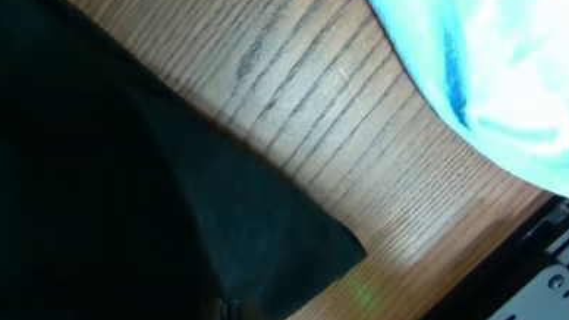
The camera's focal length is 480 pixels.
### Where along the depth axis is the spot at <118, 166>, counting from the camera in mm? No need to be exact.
The spot at <118, 166> has a depth from the camera of 176 millimeters.

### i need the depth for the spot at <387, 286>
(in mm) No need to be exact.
Measured from the camera, the spot at <387, 286> is 274 millimeters away.

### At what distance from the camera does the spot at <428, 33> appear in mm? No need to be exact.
The depth of the spot at <428, 33> is 191 millimeters.

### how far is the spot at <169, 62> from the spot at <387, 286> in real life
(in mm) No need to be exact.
The real-world distance between the spot at <387, 286> and the spot at <169, 62> is approximately 180 millimeters.

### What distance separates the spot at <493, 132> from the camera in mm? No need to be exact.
Seen from the camera, the spot at <493, 132> lies at a depth of 232 millimeters.

